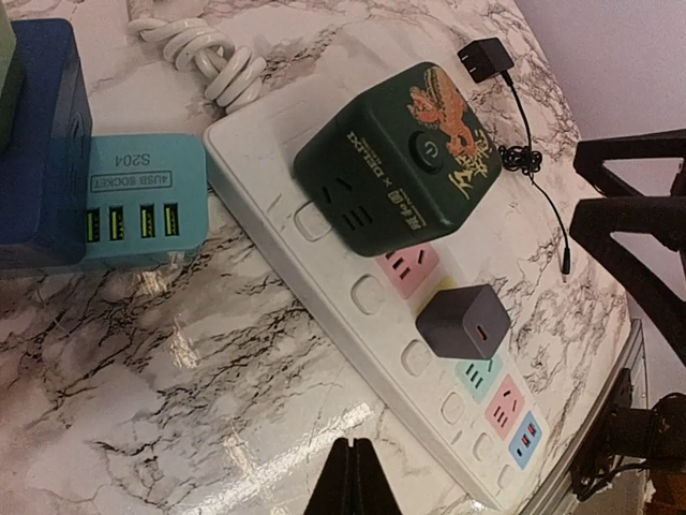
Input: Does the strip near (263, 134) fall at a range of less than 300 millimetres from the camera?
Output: yes
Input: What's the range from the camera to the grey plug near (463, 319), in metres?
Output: The depth of the grey plug near (463, 319) is 0.150 metres.
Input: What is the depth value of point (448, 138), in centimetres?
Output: Point (448, 138) is at a depth of 12.1 centimetres.
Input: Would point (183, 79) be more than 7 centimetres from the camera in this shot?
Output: yes
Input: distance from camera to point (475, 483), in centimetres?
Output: In camera coordinates, point (475, 483) has a depth of 19.1 centimetres.
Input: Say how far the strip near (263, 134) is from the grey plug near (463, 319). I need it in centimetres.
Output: The grey plug near (463, 319) lies at a distance from the strip near (263, 134) of about 11.9 centimetres.
